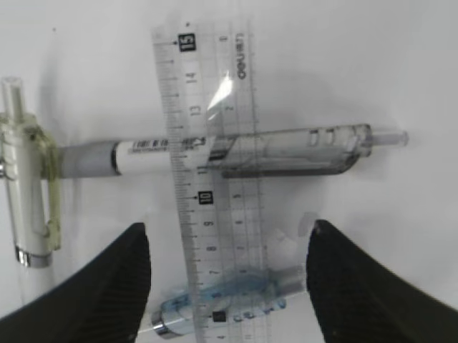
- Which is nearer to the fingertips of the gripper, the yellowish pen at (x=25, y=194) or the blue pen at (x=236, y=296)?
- The blue pen, it's closer.
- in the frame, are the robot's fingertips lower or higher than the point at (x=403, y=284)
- The robot's fingertips are higher in the frame.
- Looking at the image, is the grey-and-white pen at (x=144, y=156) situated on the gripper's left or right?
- Left, I think.
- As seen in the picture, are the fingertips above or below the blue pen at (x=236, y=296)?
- In the picture, the fingertips are above the blue pen at (x=236, y=296).
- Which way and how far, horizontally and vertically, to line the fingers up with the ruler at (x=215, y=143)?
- It needs 0.1 inches to the left and 1.2 inches up.
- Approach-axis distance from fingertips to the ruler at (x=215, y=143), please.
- 0.3 inches ahead.
